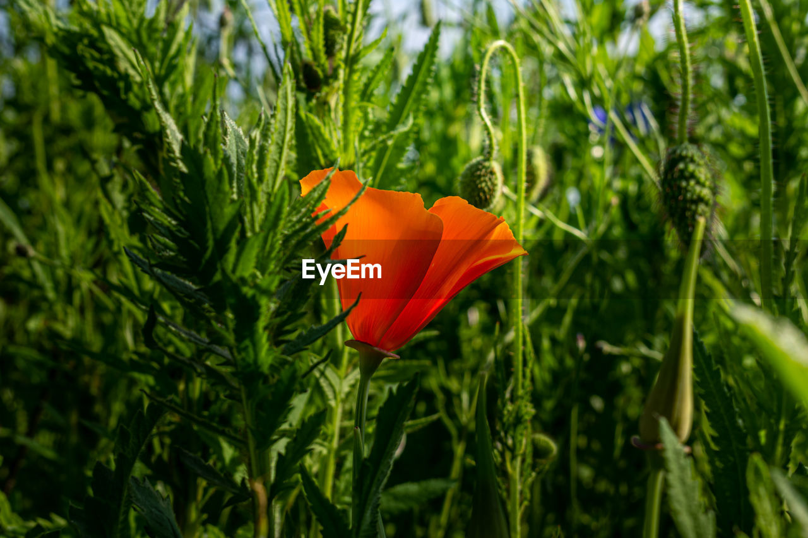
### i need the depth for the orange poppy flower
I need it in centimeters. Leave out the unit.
15

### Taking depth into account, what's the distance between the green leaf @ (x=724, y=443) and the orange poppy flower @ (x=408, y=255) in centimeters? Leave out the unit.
8

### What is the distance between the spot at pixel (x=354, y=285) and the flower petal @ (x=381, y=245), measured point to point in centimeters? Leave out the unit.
1

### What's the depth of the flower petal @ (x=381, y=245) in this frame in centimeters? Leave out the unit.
16

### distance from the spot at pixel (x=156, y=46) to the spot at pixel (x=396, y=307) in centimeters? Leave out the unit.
13

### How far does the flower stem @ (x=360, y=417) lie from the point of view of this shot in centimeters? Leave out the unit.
15

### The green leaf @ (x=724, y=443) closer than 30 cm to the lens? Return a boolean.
true

